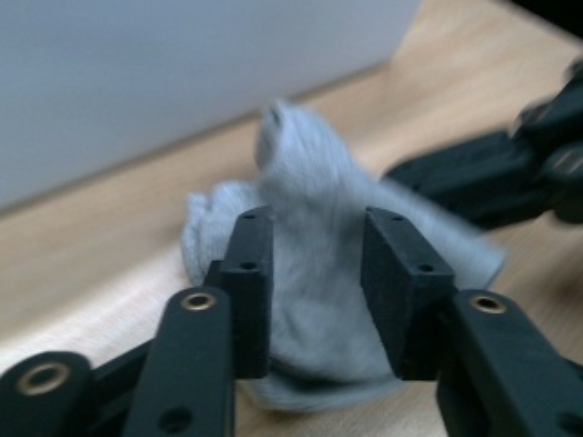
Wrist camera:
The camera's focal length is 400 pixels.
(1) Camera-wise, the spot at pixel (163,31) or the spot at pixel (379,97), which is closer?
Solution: The spot at pixel (163,31)
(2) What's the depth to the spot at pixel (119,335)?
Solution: 11.6 cm
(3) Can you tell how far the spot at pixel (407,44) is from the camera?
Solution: 29.7 cm
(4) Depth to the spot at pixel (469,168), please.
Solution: 10.9 cm
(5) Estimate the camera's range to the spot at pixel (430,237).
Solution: 9.0 cm
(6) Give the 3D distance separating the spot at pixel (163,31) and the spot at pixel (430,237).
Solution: 10.3 cm
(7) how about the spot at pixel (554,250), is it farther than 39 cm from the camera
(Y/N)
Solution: N
